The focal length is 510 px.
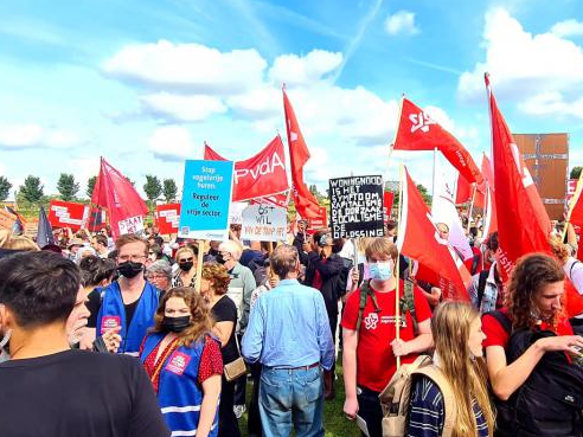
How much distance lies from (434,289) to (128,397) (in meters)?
4.87

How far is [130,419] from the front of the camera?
2.17 m

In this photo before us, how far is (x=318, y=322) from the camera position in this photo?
4611 millimetres

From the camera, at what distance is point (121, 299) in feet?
16.1

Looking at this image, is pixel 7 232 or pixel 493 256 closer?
pixel 493 256

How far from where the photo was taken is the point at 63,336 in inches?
85.8

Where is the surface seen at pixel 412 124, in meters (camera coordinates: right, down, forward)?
(1.46, -1.13, 5.92)

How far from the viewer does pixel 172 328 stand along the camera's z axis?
3.86m

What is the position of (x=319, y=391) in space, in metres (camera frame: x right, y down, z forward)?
(0.26, 1.54, 4.57)

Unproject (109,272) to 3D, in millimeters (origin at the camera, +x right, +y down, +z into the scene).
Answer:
(-2000, 610, 6142)

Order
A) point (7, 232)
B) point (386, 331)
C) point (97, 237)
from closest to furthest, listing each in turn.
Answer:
1. point (386, 331)
2. point (7, 232)
3. point (97, 237)

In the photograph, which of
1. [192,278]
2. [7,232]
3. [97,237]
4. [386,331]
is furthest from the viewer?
[97,237]

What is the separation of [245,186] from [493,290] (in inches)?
239

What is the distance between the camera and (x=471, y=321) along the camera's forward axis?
261 centimetres

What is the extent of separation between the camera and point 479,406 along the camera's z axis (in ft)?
8.51

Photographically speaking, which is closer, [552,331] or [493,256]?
[552,331]

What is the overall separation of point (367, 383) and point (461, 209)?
3175cm

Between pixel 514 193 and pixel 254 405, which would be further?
pixel 254 405

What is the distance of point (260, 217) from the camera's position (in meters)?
9.83

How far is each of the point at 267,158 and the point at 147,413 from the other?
28.7 feet

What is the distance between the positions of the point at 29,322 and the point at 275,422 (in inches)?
115

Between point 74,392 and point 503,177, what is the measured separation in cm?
396

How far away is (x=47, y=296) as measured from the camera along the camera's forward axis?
2142 millimetres
